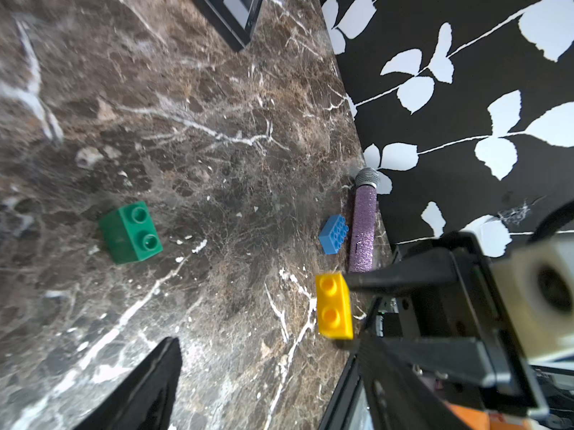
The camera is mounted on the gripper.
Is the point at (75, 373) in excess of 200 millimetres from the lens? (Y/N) N
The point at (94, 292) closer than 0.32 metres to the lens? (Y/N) Y
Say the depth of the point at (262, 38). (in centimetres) 35.7 centimetres
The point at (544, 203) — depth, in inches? 22.7 inches
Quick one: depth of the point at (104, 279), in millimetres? 149 millimetres
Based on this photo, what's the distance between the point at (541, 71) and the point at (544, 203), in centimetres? 25.6 centimetres
